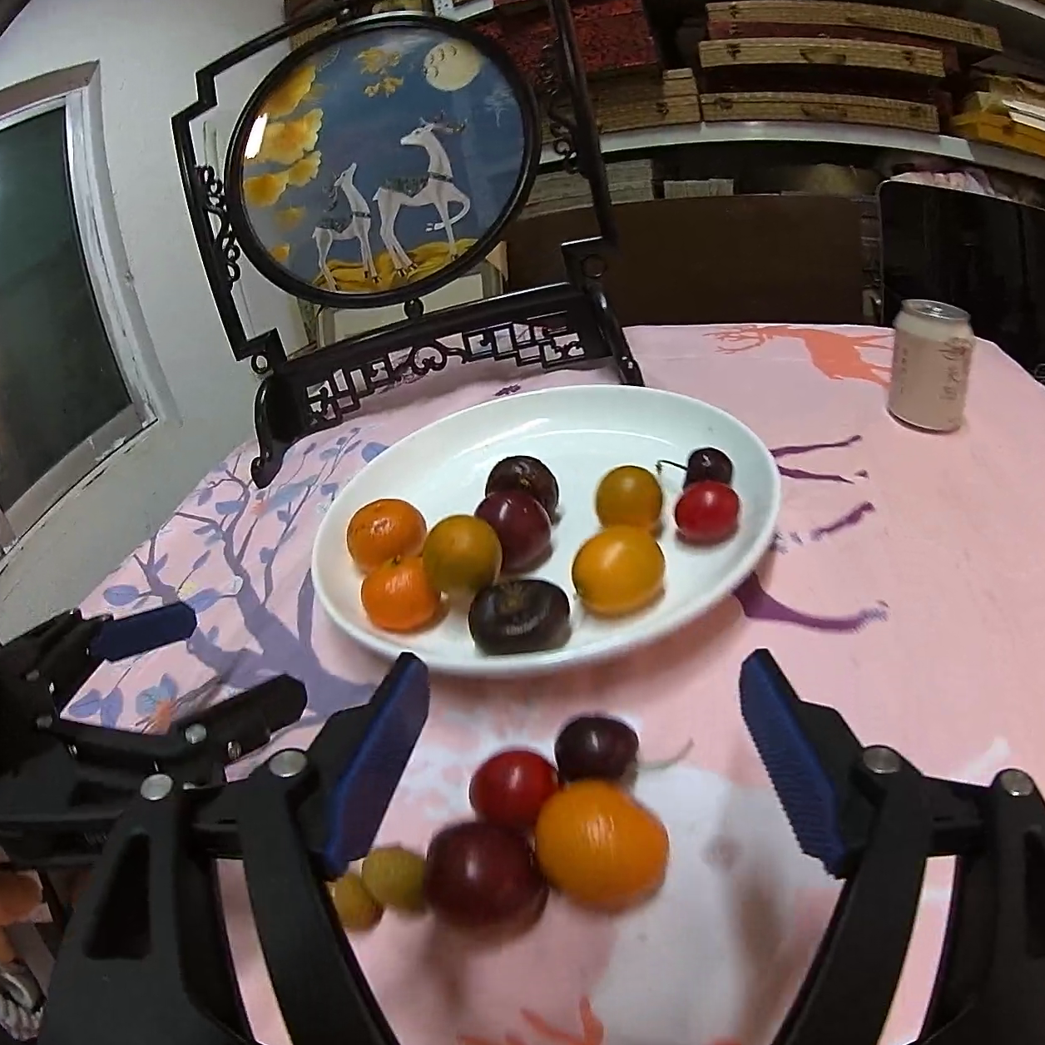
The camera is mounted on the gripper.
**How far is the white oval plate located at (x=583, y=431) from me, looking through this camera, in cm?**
36.0 cm

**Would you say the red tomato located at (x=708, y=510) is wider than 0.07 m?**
no

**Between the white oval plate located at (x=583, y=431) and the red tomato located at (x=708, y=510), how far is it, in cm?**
14.6 cm

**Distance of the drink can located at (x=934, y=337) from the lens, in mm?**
276 mm

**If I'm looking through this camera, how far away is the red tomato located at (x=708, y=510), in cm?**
24.1 cm

